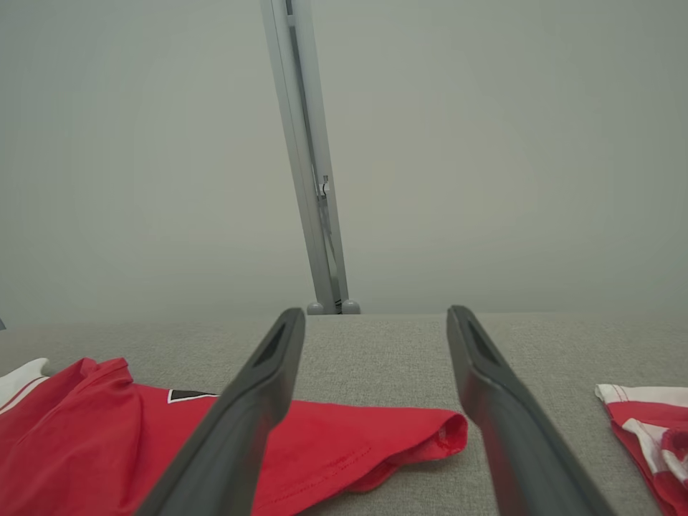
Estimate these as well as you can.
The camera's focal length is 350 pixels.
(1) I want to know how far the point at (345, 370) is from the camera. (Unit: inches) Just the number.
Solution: 13.2
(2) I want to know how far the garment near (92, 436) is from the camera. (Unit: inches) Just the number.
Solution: 9.5
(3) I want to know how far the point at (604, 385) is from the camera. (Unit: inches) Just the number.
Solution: 10.2
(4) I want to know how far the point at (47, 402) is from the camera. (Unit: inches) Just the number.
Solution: 12.1
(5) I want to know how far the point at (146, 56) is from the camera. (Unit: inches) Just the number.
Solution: 26.4
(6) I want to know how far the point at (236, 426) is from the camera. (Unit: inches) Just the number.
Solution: 2.7
